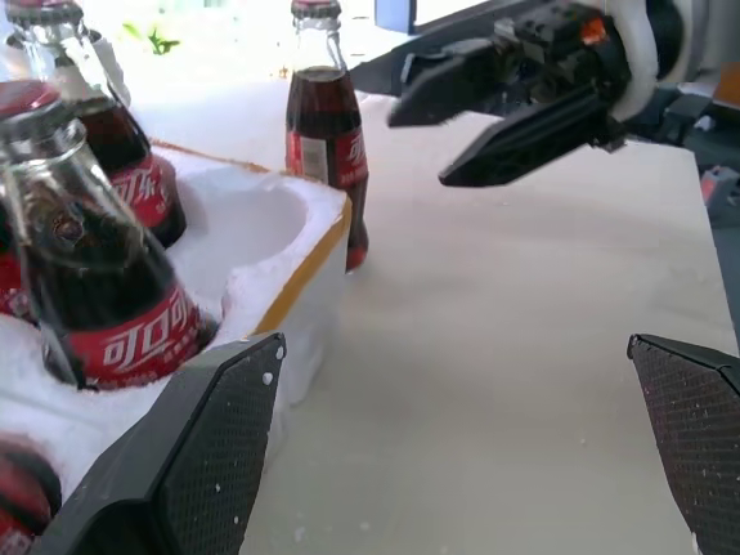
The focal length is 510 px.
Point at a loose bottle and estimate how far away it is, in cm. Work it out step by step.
Pixel: (321, 130)
Edges: (286, 135), (362, 135)
Size in pixels = 362 − 286 = 76 px
Real size ≈ 4.8 cm
Distance = focal length × real size ÷ size in pixels = 510 × 4.8 ÷ 76 = 32.2 cm
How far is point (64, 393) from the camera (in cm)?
17.7
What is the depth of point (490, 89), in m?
0.283
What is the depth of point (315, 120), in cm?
30.7
